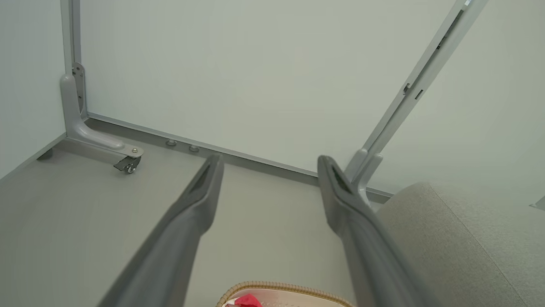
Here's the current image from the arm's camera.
Query: Give me the depth of the basket at (301,304). In meters, please. Roughly is fine.
Result: 0.48
Query: Is point (438,99) at a shallower depth than point (253,14)?
Result: No
Query: Which of these is closer to the viewer: point (140,194) or point (262,176)?
Result: point (140,194)
